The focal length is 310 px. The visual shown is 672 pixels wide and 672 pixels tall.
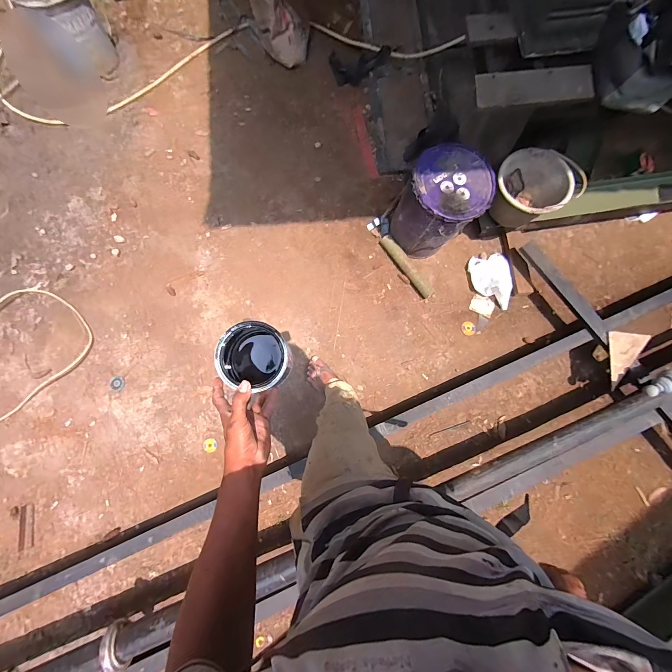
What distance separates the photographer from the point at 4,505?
124.0 centimetres

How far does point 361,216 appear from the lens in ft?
4.904

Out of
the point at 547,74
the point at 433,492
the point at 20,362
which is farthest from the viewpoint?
the point at 20,362

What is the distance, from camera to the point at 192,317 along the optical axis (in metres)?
1.389

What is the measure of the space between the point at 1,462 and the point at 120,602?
744 mm

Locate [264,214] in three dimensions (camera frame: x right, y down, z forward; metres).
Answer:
(-0.345, -0.588, 1.503)

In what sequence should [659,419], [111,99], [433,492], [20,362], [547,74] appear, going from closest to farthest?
[433,492]
[547,74]
[659,419]
[20,362]
[111,99]

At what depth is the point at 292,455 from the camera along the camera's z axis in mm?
1279

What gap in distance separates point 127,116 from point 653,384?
2607 mm

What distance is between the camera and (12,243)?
1450mm

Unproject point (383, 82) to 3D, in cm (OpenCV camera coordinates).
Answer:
(24.5, -131.6, 161.5)

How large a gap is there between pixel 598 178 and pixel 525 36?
1.104 meters

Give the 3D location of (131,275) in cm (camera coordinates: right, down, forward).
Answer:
(-94.0, -27.7, 142.8)

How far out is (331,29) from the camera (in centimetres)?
178.0

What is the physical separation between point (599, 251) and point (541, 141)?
2.022ft

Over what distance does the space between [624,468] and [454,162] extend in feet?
4.593

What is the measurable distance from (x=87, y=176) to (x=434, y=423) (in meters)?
2.001

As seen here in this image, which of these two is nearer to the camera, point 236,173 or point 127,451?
point 127,451

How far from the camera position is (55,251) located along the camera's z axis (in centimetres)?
144.3

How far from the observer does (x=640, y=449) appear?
1.287 meters

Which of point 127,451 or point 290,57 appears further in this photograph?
point 290,57

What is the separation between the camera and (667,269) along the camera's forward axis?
1.528 metres

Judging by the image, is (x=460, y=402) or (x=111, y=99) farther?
(x=111, y=99)
